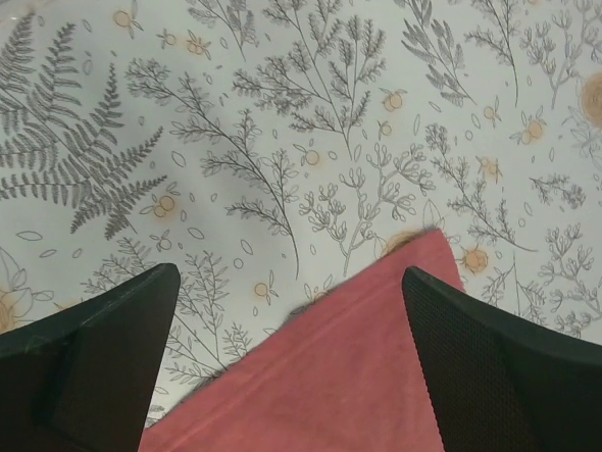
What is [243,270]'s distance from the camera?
0.818ft

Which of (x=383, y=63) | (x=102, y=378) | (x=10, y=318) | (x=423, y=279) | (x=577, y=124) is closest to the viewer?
(x=102, y=378)

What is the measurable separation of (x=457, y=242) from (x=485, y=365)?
0.215 m

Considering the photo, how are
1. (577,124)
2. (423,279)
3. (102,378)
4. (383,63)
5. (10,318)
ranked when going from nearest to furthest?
(102,378)
(423,279)
(10,318)
(383,63)
(577,124)

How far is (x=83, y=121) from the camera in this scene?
8.65 inches

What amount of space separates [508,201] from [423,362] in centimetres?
21.3

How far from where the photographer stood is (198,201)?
239 mm

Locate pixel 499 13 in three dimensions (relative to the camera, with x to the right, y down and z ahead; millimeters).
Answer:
(140, -150, 283)

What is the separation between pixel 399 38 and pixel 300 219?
0.137 m

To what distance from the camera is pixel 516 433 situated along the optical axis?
0.075m

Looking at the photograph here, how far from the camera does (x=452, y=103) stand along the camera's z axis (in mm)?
279

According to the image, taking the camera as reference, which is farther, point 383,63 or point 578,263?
point 578,263

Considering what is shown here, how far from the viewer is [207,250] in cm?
24.3

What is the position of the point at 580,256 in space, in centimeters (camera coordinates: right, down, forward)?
(22.1, 2.4, 31.8)

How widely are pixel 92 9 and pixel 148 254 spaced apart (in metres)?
0.140

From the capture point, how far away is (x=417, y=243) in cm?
27.9

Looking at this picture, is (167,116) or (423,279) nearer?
(423,279)

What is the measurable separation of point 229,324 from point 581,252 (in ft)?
0.913

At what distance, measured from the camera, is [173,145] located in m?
0.233

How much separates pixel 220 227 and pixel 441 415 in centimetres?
16.7

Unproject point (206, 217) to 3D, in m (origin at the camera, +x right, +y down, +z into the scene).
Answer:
(-0.057, -0.005, 0.241)

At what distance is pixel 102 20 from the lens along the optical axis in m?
0.219
